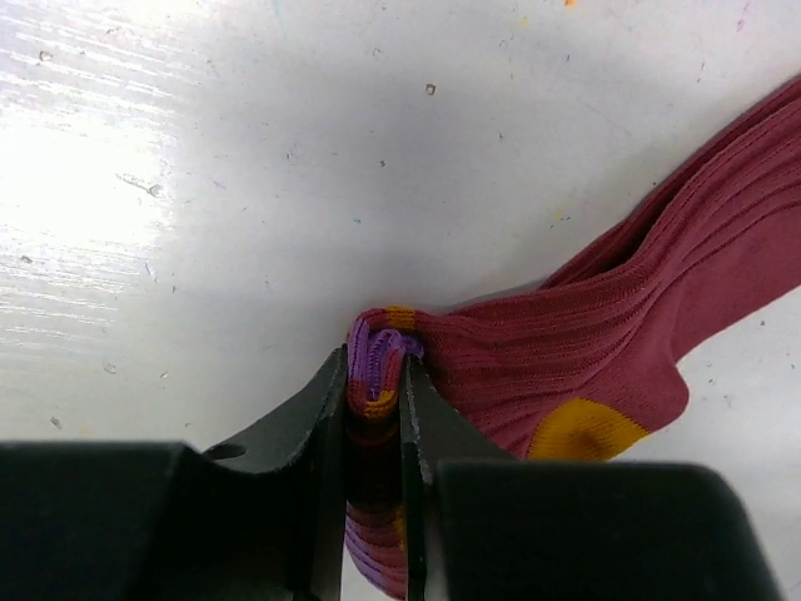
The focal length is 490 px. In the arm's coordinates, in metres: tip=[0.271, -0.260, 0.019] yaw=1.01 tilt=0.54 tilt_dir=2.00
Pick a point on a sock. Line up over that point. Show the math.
Sock: pixel (560, 369)
Where the gripper would land: (369, 344)
Gap right in the picture ≈ 0.061 m
Gap up in the picture ≈ -0.011 m
Picture right, in the arm's axes = (cos(yaw), sin(yaw)) = (cos(1.01), sin(1.01)) = (0.532, 0.847)
Picture up, in the arm's axes = (-sin(yaw), cos(yaw)) = (-0.847, 0.532)
Move = gap right * picture right + gap up * picture up = 0.061 * (0.532, 0.847) + (-0.011) * (-0.847, 0.532) = (0.042, 0.046) m
Goal = tip + move = (0.271, -0.260) + (0.042, 0.046) = (0.313, -0.214) m
Distance to move = sqrt(0.042^2 + 0.046^2) = 0.062 m
Lined up already (within 0.02 m)? 0.062 >= 0.02, so no
